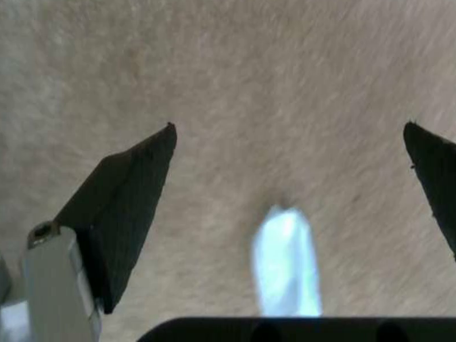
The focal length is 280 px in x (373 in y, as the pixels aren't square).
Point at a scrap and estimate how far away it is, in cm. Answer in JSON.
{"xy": [286, 259], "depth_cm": 26.5}
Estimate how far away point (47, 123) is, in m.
0.252
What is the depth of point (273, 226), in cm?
26.4
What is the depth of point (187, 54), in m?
0.259
